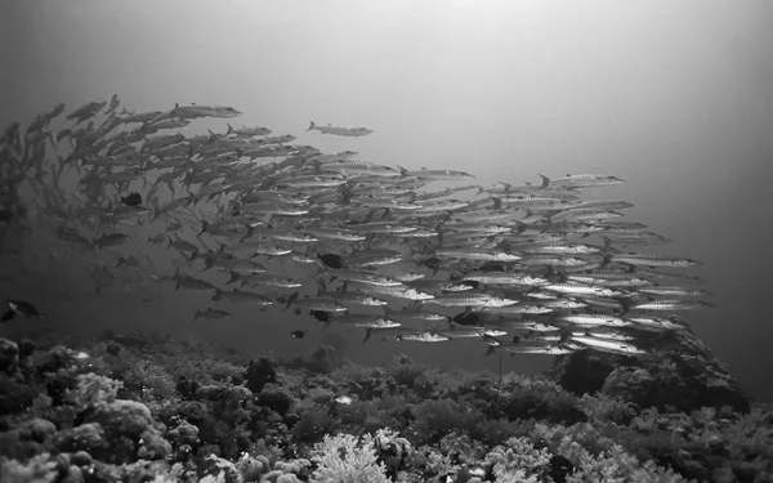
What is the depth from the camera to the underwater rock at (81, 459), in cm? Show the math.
Opposite edges: (70, 458), (93, 458)
Physical size parallel to the image plane ≈ 22.6 cm
Size in pixels = 93 - 70 = 23 px
Focal length ≈ 400 px
Distance = focal length · physical size / size in pixels = 400 · 22.6 / 23 = 393.0 cm
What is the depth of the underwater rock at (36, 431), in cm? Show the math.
Opposite edges: (20, 430), (56, 430)
Physical size parallel to the image plane ≈ 37.7 cm
Size in pixels = 56 - 20 = 36 px
Distance = focal length · physical size / size in pixels = 400 · 37.7 / 36 = 418.9 cm
